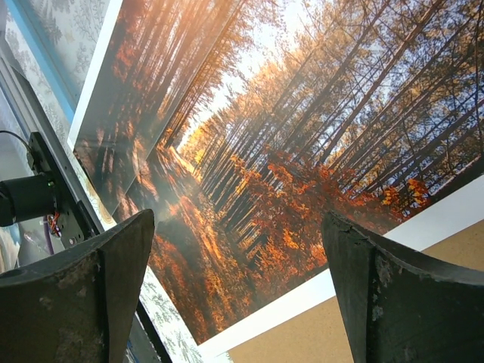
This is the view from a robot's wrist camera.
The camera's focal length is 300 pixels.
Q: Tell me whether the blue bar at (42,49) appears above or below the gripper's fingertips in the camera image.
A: above
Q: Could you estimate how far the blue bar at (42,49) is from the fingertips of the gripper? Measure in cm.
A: approx. 39.3cm
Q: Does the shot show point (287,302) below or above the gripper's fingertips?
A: below
